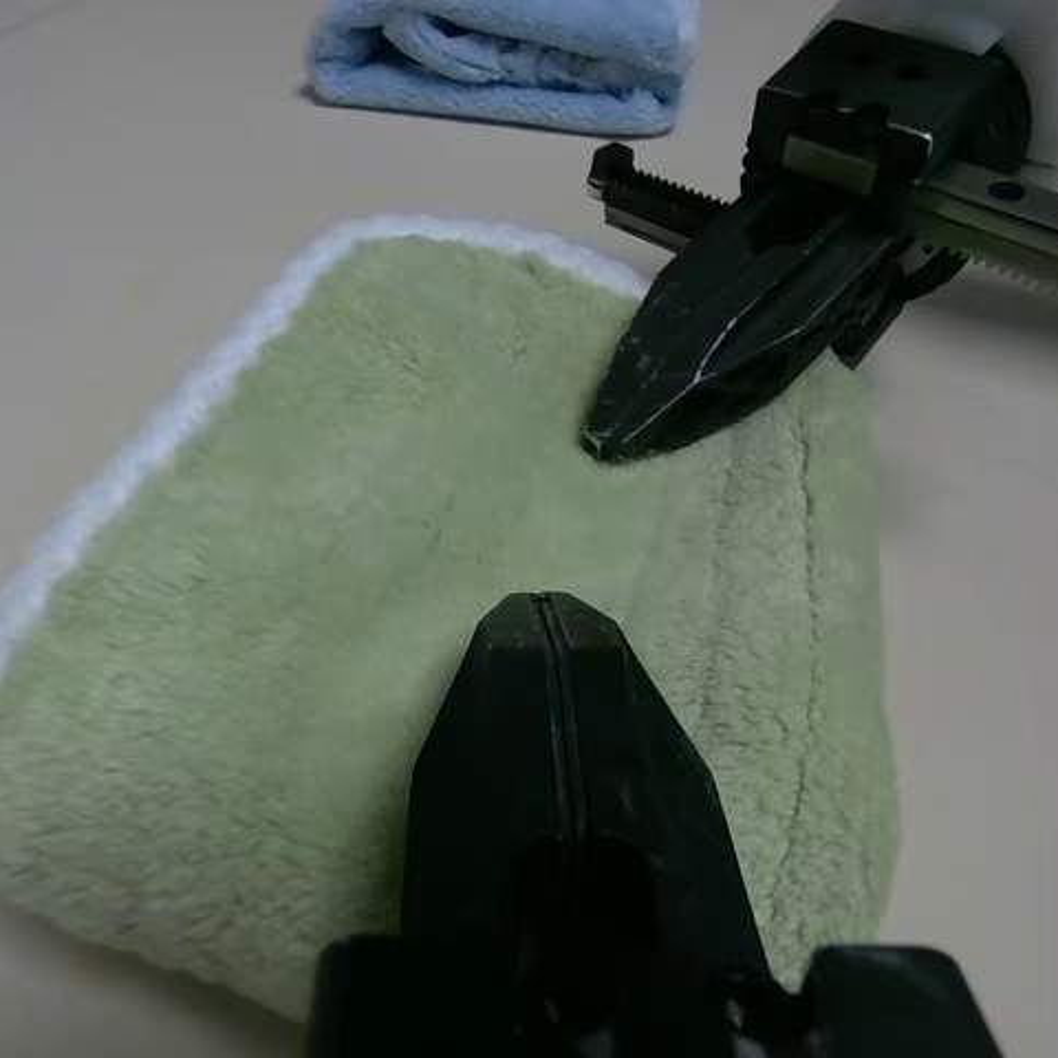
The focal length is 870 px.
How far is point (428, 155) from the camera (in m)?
0.32
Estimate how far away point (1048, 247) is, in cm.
16.5
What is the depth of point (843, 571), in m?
0.16
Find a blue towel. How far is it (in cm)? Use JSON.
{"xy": [596, 67], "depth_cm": 34.0}
